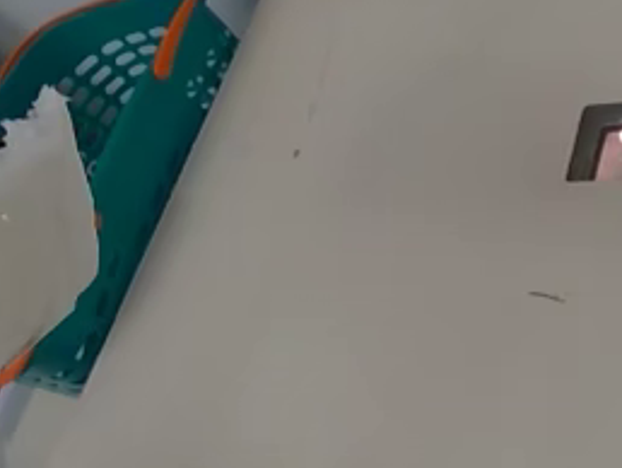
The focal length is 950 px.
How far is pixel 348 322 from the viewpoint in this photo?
0.587 m

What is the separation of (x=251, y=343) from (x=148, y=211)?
0.614 ft

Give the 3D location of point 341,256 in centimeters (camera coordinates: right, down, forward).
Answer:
(2.1, 1.4, 61.8)

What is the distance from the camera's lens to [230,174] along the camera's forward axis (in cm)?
74.3

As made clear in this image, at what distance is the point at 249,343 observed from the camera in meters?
0.640

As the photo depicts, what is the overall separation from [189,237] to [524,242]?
0.302 metres

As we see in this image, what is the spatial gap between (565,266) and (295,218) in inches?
8.83

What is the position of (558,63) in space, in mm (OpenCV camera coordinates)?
(152, -105, 565)

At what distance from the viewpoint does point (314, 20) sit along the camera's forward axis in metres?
0.764

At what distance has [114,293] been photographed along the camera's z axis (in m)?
0.757

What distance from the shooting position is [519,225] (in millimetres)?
531

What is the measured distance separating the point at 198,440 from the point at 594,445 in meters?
0.278

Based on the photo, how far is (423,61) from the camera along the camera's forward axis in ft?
2.135

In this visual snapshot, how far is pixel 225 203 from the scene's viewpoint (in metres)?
0.729

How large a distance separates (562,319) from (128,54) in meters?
0.641

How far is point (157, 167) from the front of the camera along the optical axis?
30.65 inches

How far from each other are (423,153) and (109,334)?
0.962 ft

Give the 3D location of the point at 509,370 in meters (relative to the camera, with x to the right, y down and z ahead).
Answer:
(0.104, 0.071, 0.493)

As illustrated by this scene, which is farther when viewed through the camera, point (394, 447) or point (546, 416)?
point (394, 447)
